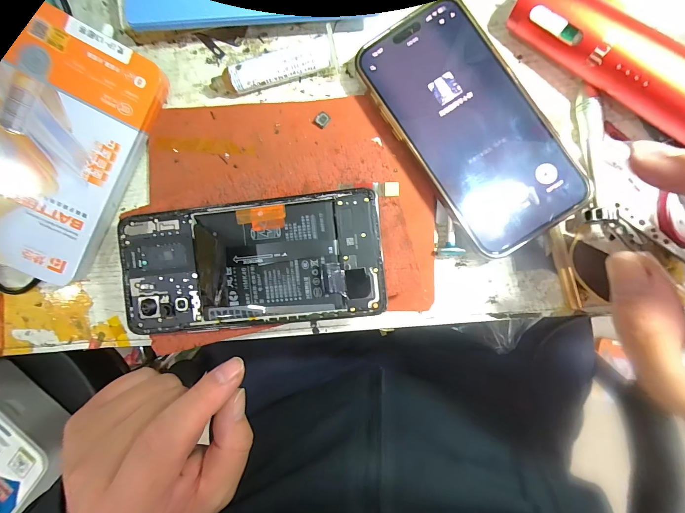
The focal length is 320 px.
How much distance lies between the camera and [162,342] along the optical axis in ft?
0.67

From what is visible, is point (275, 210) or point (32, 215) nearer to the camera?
point (275, 210)

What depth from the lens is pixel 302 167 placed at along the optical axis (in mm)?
193

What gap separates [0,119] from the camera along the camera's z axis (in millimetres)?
202

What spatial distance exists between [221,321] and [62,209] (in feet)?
0.46

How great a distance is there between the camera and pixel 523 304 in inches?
8.47

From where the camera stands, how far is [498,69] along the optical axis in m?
0.20

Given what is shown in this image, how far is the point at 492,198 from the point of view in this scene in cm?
19.8

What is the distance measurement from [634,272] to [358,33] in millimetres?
220

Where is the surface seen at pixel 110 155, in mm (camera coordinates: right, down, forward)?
(-158, -69, 215)

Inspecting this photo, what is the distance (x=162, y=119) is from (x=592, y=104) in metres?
0.29

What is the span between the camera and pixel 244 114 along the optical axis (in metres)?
0.23

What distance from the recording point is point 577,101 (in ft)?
0.68

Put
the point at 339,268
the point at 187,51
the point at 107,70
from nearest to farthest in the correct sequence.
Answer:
the point at 339,268 → the point at 107,70 → the point at 187,51

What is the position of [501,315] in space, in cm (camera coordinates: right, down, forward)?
(10.9, 4.0, 21.6)

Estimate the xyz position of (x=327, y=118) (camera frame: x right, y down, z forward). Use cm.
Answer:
(-1.0, -9.6, 21.9)

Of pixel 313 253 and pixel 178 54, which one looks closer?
pixel 313 253

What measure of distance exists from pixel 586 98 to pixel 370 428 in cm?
27.6

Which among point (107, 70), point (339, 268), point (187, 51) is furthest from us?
point (187, 51)

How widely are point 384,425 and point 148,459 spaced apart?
0.537ft

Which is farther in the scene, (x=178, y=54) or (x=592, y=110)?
(x=178, y=54)

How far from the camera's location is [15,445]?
0.50 m

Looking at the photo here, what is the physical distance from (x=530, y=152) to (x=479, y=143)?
31 mm
